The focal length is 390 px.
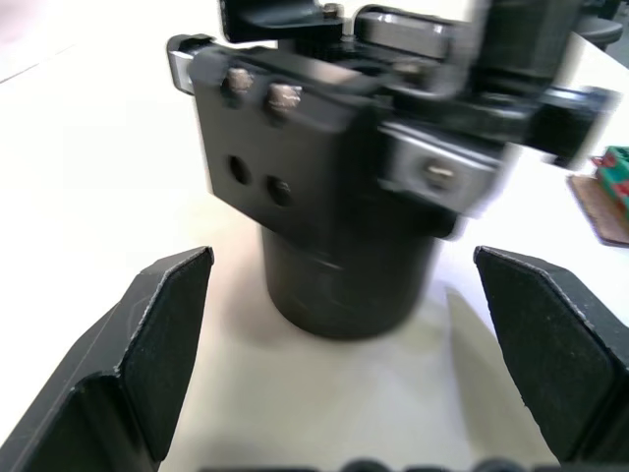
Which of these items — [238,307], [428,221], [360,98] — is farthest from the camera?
[238,307]

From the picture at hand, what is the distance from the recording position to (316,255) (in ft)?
0.25

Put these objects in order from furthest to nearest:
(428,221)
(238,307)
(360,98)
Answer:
(238,307), (428,221), (360,98)

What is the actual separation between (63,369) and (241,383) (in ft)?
0.14

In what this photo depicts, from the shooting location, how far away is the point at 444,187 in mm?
60

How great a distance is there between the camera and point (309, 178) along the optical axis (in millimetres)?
63

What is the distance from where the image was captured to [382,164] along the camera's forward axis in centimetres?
6.4

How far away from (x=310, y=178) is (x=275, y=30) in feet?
0.12

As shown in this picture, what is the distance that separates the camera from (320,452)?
3.08 inches

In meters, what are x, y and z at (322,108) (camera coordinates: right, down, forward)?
(0.001, -0.019, 0.057)

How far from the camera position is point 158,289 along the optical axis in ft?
0.23

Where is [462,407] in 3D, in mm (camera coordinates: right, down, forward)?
(34, 39, 85)

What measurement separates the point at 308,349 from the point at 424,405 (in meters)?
0.03

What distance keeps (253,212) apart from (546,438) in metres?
0.07

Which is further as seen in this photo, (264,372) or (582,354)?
(264,372)

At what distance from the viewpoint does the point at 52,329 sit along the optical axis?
10.0 centimetres

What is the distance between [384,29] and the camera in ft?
0.27

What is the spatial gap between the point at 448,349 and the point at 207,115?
0.258 feet

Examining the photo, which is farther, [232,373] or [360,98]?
[232,373]

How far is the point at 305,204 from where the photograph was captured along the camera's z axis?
2.62 inches

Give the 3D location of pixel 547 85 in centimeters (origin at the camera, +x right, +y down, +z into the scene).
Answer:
(3.9, -2.5, 6.2)

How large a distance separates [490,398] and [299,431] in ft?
0.14

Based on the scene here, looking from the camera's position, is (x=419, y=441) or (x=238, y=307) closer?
(x=419, y=441)
